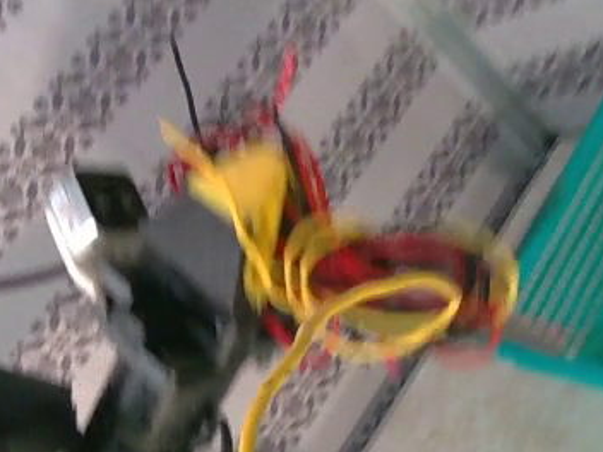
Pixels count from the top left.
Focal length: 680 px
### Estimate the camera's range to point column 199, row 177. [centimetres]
27.4 cm

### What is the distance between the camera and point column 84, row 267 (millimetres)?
313 mm

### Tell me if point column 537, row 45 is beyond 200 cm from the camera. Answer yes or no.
no

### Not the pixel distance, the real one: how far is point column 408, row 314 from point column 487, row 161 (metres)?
0.722 m

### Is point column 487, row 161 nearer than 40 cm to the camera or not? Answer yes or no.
no

